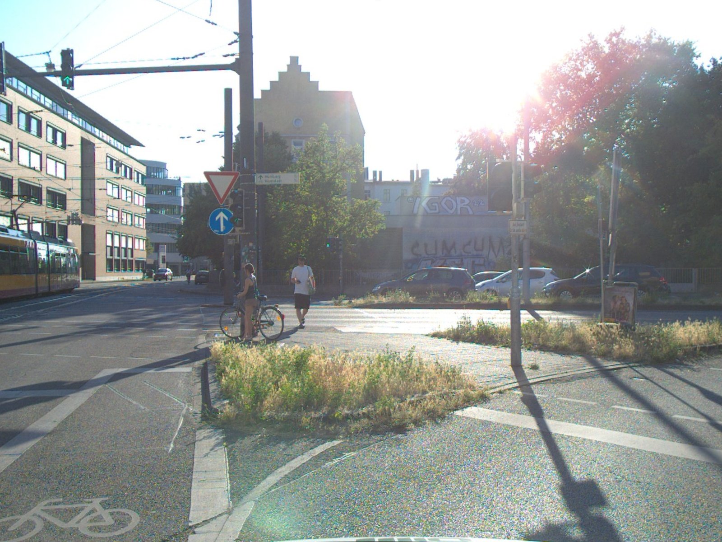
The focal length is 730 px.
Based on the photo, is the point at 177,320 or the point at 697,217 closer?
the point at 177,320

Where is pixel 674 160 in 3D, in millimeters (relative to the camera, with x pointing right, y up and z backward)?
(20209, 6795, -46478)

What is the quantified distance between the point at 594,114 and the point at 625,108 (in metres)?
2.59

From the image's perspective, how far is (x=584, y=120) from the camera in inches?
2449

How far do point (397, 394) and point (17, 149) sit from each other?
250 feet

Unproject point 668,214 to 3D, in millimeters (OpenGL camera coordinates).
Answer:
(20609, 3608, -48335)

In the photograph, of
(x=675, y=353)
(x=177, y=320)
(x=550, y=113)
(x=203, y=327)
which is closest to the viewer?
(x=675, y=353)

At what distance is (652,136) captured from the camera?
51.1 meters

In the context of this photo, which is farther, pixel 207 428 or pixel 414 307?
pixel 414 307

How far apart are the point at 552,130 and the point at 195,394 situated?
2376 inches

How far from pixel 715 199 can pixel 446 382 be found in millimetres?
35896

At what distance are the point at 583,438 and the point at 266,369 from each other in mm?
4050

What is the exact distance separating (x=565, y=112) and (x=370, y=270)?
2595cm

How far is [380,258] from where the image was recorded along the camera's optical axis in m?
56.9

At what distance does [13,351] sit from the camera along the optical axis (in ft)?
45.6

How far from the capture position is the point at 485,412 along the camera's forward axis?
798 cm

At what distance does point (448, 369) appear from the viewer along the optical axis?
32.4 ft

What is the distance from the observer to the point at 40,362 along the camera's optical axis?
12.2 meters

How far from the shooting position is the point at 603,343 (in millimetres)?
13230

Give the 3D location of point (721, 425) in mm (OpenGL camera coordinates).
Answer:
(3651, -1490, -7319)

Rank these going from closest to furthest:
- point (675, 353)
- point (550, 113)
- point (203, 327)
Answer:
point (675, 353) < point (203, 327) < point (550, 113)

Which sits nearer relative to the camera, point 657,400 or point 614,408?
point 614,408

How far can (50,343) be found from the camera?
15.2m
